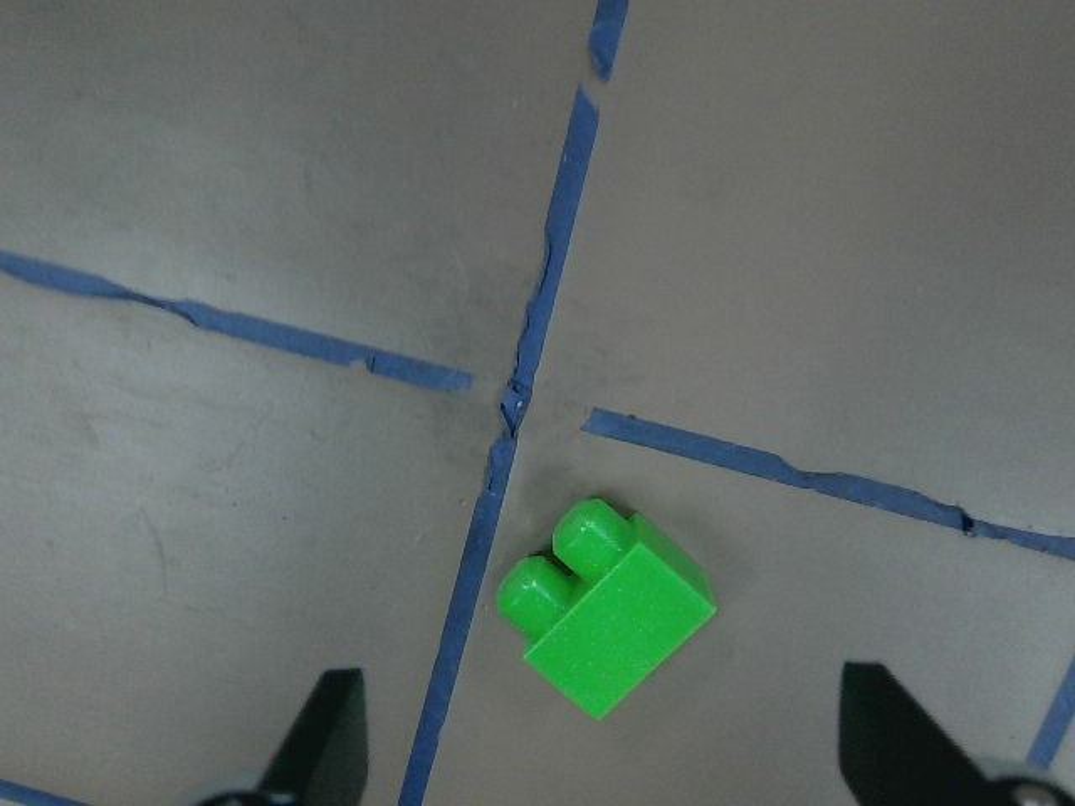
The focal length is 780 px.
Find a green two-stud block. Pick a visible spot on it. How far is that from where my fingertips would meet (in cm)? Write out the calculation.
Where the fingertips would meet: pixel (600, 689), depth ≈ 16.0 cm
Green two-stud block: pixel (602, 620), depth ≈ 27.5 cm
Forward = object depth - fingertip depth = 27.5 - 16.0 = 11.5 cm
Right of the fingertips ≈ 0.8 cm
Down from the fingertips ≈ 1.9 cm
Distance = sqrt(forward^2 + right^2 + down^2) = sqrt(11.5^2 + 0.8^2 + 1.9^2) = 11.7 cm
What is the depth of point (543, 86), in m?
0.27
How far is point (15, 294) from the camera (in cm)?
30.1
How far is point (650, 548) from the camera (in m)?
0.27
